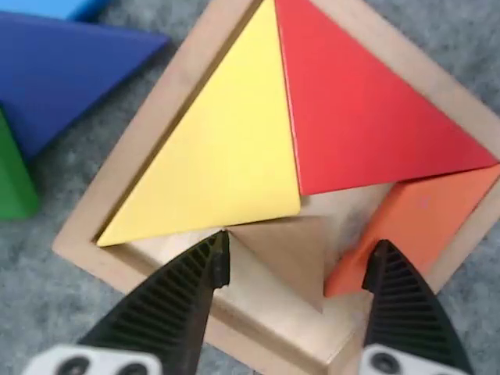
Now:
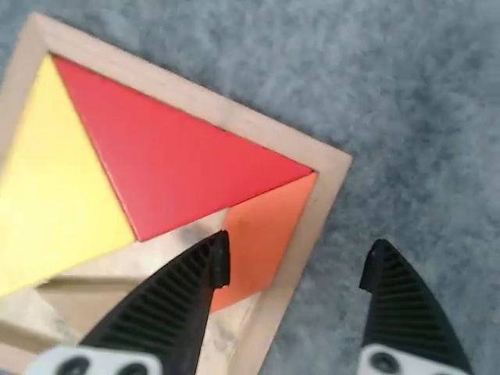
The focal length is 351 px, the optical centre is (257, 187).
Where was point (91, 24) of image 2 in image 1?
out of view
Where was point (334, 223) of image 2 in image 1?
out of view
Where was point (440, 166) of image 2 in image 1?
out of view
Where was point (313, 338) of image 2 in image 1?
[487, 297]
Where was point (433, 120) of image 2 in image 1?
out of view
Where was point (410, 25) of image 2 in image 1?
out of view
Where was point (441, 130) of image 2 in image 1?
out of view
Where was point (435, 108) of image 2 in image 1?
out of view
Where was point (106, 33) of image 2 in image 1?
out of view
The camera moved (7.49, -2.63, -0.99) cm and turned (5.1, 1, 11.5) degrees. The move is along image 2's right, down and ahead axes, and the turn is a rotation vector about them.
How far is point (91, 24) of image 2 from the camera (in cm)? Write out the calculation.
Same point in image 1: out of view, so can't triangulate
Depth by eye ≈ 12.9 cm
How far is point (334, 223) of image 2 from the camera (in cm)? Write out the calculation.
Same point in image 1: out of view, so can't triangulate
Depth by eye ≈ 14.6 cm
